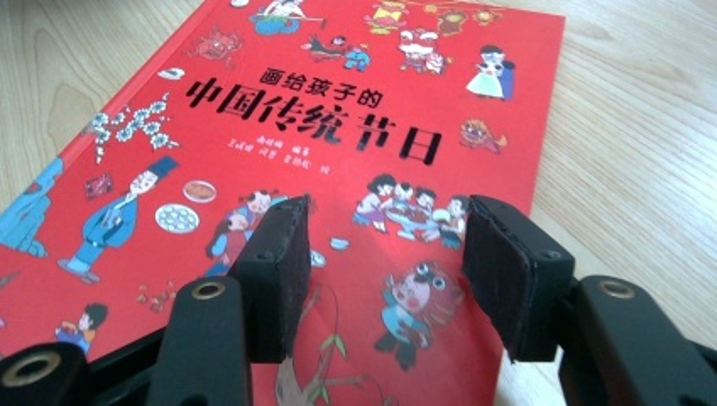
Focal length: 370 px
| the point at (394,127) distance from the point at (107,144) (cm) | 11.5 |
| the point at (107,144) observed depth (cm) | 14.7 |
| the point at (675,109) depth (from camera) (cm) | 14.6 |
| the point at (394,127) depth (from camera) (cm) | 13.9 |
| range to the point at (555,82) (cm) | 15.8 |
